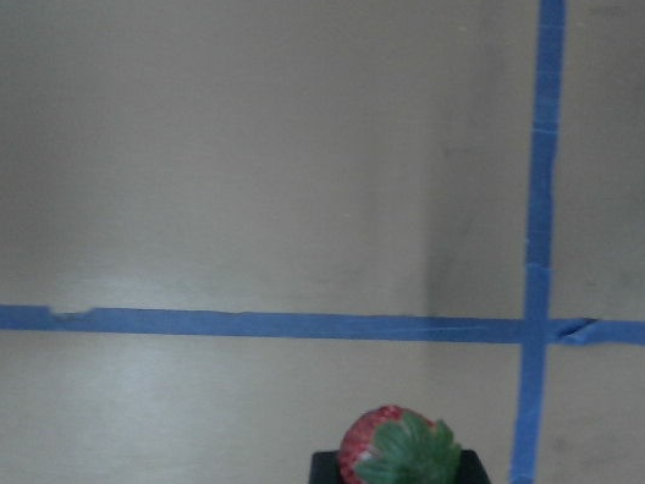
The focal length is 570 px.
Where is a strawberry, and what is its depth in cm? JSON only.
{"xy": [400, 457], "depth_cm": 13.7}
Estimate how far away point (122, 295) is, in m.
0.221
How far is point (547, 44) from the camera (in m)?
0.206
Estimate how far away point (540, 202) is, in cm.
21.6
